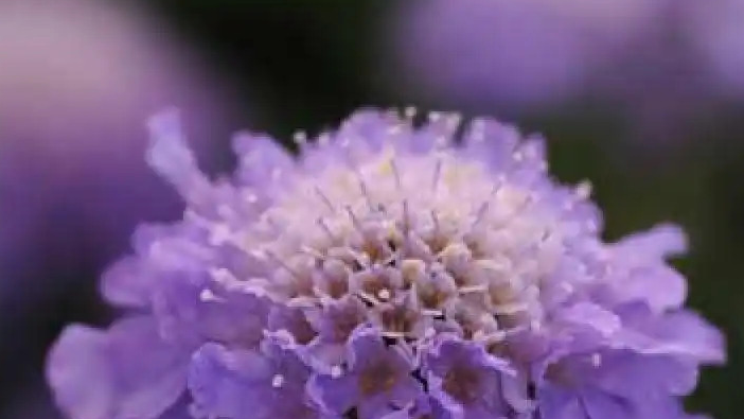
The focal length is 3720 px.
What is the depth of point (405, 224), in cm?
28.7
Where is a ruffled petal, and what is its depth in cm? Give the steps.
Pixel: (116, 374)
Edges: (48, 377), (184, 371)
Size in the image = √((184 − 48)² + (377 − 371)²) = 136 px
Real size ≈ 1.0 cm
Depth = focal length × real size / size in the image = 3720 × 1.0 / 136 = 27.4 cm
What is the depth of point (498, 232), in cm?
28.8
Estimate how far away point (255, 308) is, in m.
0.282
